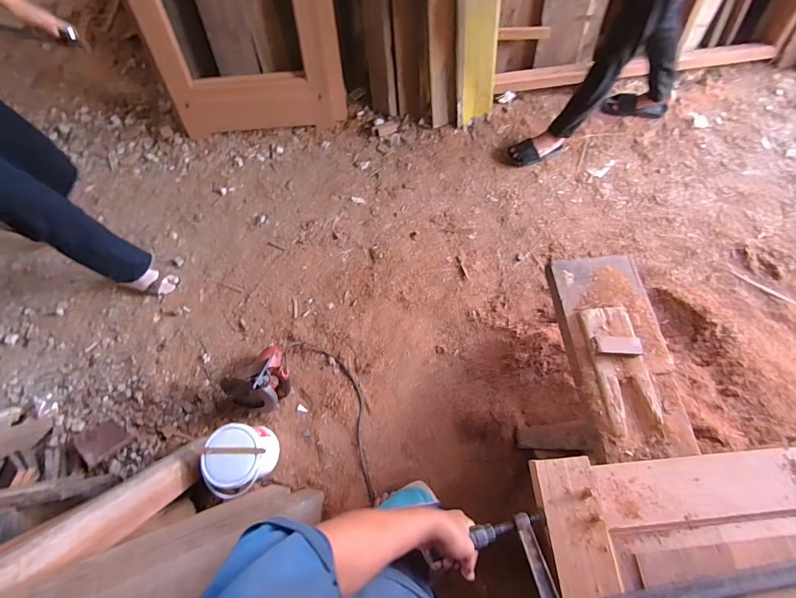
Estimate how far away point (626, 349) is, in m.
0.812
